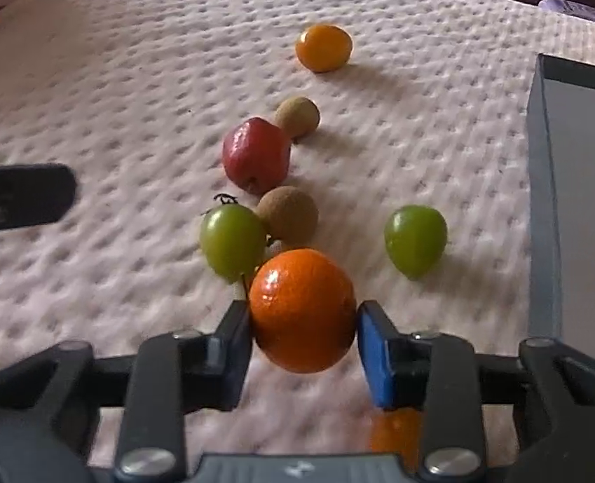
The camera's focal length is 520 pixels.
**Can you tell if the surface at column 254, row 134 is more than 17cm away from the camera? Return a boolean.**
True

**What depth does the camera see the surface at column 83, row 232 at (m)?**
0.240m.

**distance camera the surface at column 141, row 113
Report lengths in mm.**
309mm.

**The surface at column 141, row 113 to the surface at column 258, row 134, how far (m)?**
0.106m.

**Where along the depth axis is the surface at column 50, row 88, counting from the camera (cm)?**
33.4cm.

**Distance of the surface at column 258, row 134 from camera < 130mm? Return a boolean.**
False

